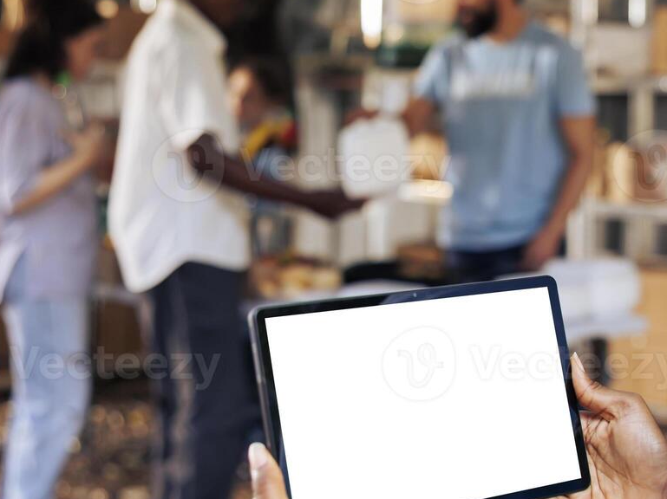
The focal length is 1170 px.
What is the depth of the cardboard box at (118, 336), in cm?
547.7
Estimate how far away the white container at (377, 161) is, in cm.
363.9
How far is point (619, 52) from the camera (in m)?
5.352
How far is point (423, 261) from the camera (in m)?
3.867
